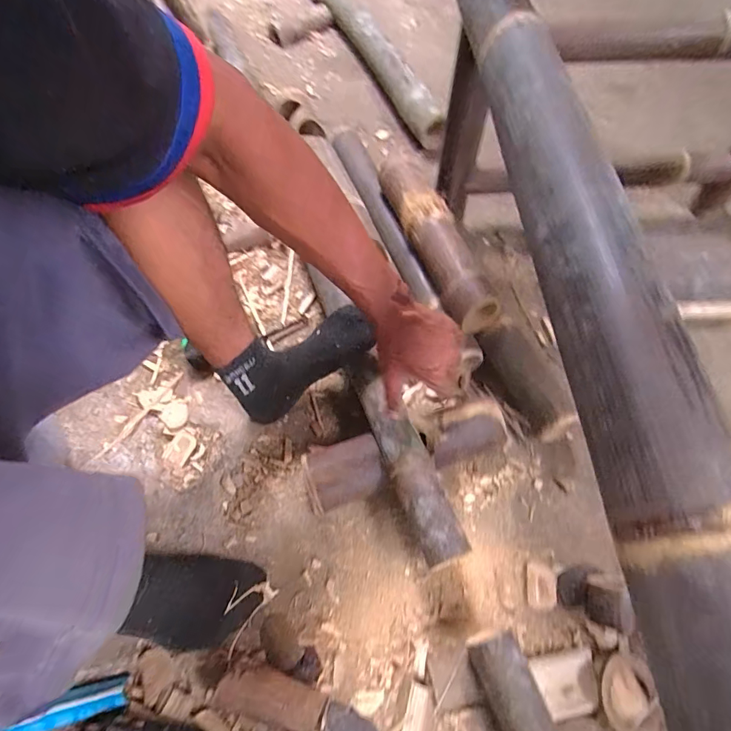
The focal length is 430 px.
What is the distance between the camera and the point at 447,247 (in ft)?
2.122

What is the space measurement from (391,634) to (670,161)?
90.3cm

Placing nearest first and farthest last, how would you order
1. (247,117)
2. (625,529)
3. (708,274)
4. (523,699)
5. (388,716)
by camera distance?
(625,529)
(708,274)
(247,117)
(523,699)
(388,716)

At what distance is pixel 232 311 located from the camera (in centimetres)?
49.6

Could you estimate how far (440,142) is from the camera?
90.7 centimetres

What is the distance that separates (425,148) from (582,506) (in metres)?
0.784

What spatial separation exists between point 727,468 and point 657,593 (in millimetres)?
72

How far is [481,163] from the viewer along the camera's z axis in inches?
30.18

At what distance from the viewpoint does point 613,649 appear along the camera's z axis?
471 millimetres

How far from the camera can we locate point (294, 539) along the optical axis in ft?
1.807

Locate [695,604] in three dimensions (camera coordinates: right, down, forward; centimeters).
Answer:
(15.5, 11.2, 18.9)

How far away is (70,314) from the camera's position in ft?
1.283

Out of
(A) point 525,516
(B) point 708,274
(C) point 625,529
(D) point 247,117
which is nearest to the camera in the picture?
(C) point 625,529

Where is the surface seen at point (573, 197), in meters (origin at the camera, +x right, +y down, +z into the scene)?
(0.158, -0.125, 0.330)

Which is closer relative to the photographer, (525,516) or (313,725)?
(313,725)

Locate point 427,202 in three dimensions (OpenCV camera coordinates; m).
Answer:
(0.101, -0.259, 0.708)

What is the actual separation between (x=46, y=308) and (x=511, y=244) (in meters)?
0.732

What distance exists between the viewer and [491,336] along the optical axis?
641 millimetres

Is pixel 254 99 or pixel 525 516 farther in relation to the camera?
pixel 525 516

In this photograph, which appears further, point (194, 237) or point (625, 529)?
point (194, 237)

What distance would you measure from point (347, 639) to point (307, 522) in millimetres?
149

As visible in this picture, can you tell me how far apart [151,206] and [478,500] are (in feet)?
1.657

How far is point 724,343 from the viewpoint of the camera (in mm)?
712
